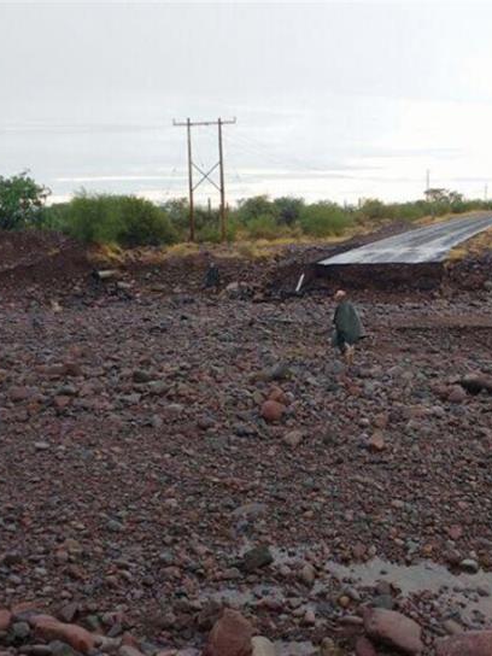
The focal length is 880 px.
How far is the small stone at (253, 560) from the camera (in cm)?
512.5
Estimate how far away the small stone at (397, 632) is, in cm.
439.1
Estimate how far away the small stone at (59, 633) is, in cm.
423.8
